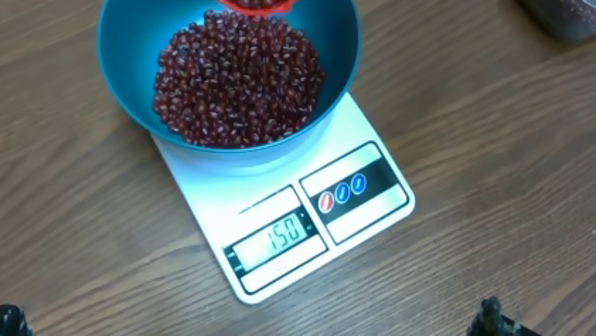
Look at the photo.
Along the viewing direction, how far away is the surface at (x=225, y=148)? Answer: Approx. 12.5in
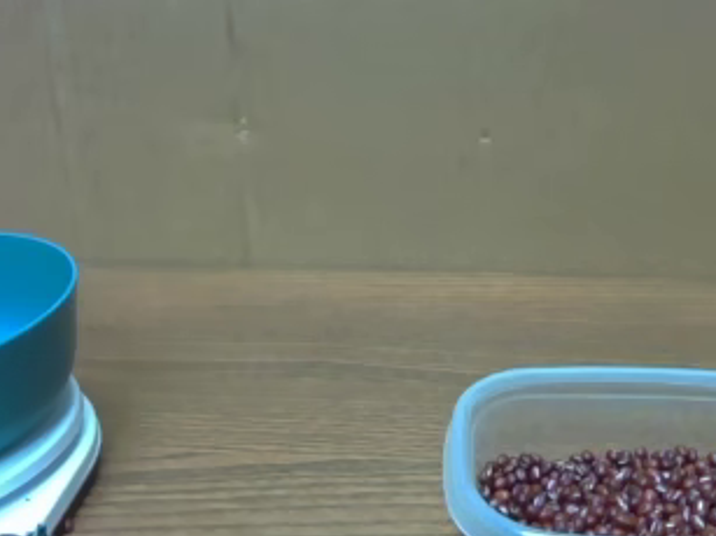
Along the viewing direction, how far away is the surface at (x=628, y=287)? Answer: Approx. 23.3in
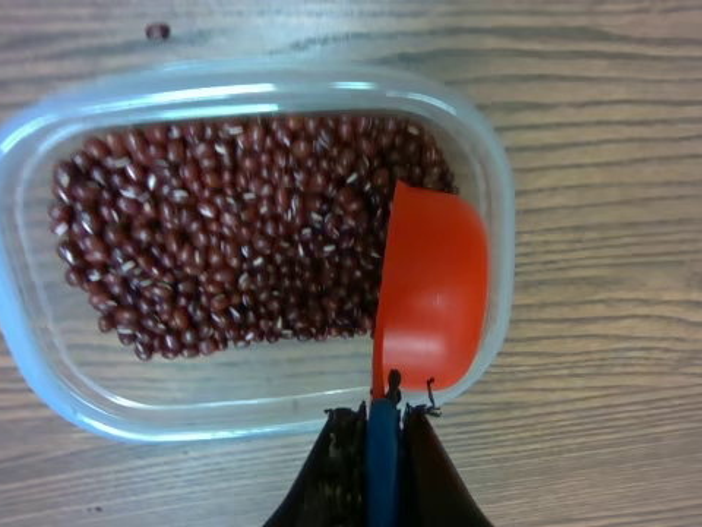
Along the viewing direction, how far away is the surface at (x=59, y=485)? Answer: Approx. 10.2in
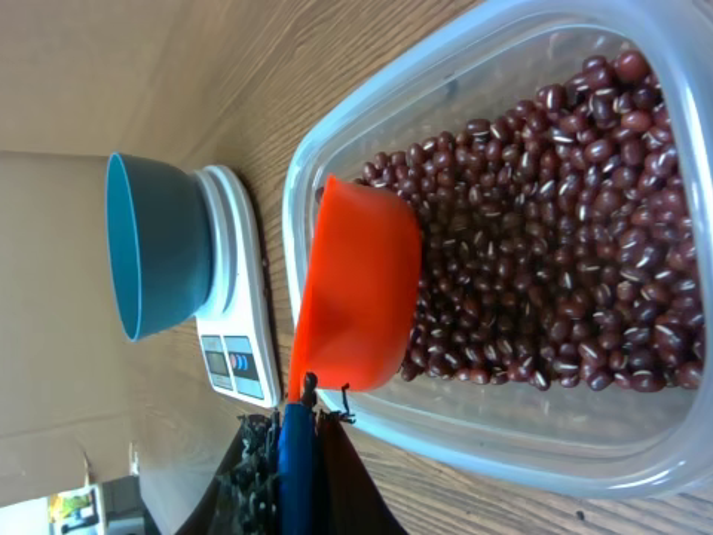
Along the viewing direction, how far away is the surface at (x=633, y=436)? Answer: Approx. 6.6in
